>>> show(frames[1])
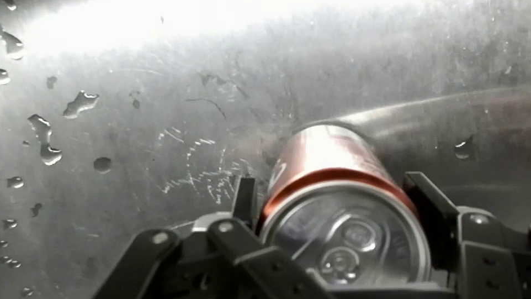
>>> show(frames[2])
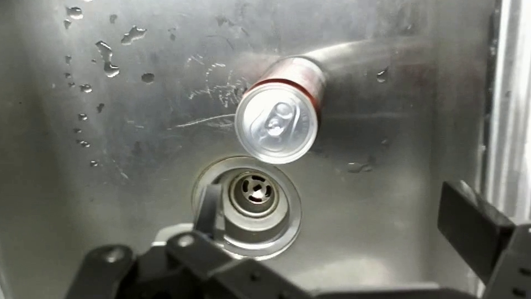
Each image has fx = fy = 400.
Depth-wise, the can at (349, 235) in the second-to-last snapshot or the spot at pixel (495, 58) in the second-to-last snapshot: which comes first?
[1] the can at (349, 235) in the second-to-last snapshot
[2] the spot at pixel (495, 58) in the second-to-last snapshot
[1] the can at (349, 235) in the second-to-last snapshot

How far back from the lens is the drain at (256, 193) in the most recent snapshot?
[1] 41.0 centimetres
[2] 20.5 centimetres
[1] 41.0 centimetres

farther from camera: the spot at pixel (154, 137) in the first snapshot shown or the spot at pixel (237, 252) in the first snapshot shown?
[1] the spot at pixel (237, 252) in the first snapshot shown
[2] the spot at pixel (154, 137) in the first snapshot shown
[2] the spot at pixel (154, 137) in the first snapshot shown

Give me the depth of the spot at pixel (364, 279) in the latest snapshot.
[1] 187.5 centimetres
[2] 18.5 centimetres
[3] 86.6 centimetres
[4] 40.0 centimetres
[4] 40.0 centimetres

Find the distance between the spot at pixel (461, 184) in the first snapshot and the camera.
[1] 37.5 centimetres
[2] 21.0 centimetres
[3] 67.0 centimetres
[2] 21.0 centimetres

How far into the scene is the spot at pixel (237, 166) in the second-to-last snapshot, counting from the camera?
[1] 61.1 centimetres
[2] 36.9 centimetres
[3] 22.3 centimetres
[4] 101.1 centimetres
[3] 22.3 centimetres

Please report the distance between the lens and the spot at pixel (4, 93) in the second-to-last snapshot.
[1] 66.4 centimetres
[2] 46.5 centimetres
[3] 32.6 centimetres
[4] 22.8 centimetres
[4] 22.8 centimetres

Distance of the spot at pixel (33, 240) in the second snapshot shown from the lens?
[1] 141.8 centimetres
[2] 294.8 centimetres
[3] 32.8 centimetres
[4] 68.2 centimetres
[3] 32.8 centimetres

